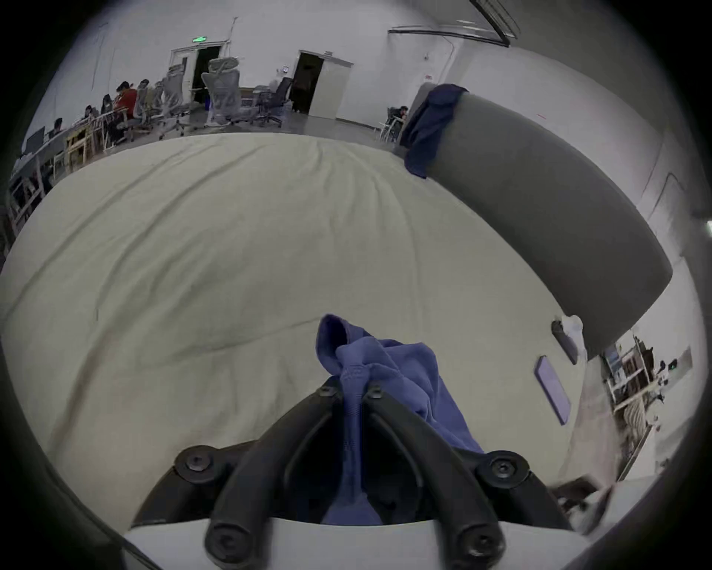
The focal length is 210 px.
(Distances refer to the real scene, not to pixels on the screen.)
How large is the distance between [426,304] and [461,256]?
9.28 inches

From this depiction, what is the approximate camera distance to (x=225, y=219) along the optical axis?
306 mm

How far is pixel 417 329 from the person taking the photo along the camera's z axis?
0.944ft

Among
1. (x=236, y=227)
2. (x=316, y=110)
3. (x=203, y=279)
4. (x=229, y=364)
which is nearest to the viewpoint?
(x=229, y=364)

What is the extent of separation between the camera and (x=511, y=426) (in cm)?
22.0

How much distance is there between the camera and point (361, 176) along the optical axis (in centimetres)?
62.3

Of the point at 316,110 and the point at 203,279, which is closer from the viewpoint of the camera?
the point at 203,279

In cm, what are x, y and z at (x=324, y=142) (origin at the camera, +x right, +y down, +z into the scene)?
(-14.8, -67.9, 84.1)

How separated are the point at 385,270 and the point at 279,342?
20.6cm

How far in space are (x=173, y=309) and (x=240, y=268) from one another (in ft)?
0.342

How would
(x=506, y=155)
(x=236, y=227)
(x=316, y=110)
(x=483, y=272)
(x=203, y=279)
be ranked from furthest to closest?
(x=316, y=110)
(x=506, y=155)
(x=483, y=272)
(x=236, y=227)
(x=203, y=279)

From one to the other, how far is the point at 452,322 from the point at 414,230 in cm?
25.1

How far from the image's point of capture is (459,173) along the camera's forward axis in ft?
2.649

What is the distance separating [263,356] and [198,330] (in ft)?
0.267

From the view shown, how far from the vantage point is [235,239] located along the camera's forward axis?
0.286 meters

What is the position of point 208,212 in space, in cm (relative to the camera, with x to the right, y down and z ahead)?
(-26.5, -13.3, 30.4)

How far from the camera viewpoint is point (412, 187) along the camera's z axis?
71.4 cm

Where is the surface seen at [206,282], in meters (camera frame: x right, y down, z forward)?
(-0.190, -0.004, 0.226)

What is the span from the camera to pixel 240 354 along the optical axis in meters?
0.191

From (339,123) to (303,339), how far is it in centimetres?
698.9

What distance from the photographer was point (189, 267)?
228 millimetres

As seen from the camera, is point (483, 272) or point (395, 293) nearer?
point (395, 293)
